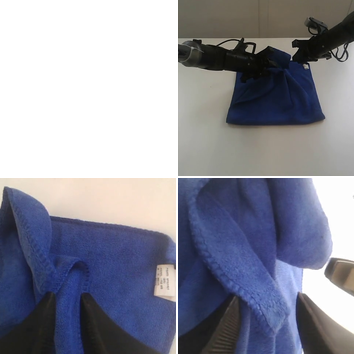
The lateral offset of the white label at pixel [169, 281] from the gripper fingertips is 8.4 centimetres to the right.
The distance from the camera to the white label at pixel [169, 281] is 14.8 centimetres.
